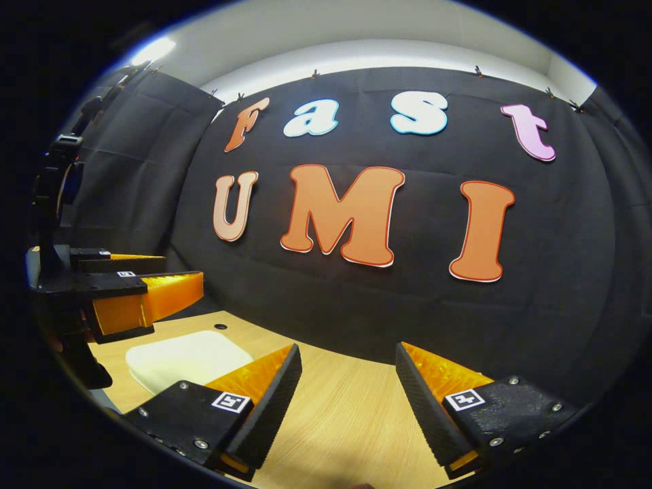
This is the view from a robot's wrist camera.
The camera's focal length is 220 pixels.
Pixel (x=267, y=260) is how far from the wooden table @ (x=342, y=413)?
57.3 cm
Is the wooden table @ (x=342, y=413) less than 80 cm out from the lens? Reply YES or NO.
YES
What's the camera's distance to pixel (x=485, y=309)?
45.1 cm
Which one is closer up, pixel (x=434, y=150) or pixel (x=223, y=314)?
Pixel (x=434, y=150)
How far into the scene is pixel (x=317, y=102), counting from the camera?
69.4 cm
